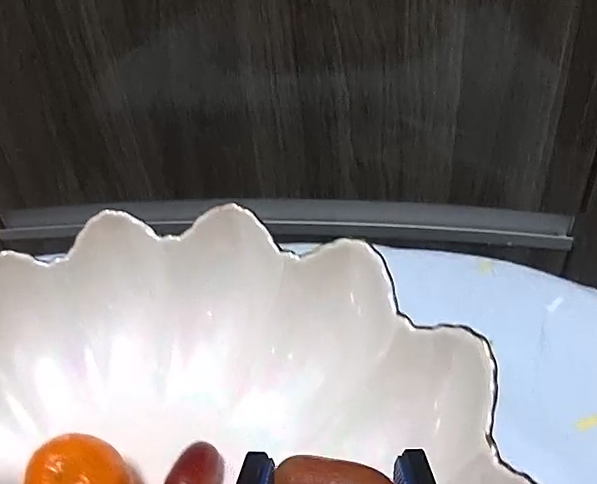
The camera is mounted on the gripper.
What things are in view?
A white scalloped bowl, a round orange fruit, a small dark red item, a reddish-brown item between two dark gripper tips, a pale blue surface and a dark wood-grain panel.

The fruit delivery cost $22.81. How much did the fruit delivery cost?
$22.81

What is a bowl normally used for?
A bowl is normally used for holding or serving food.

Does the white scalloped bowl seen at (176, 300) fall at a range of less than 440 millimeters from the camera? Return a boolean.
true

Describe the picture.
A gripper reaches into a glossy white bowl with a wavy rim that holds a few orange and reddish items, in front of a dark wood-grain panel.

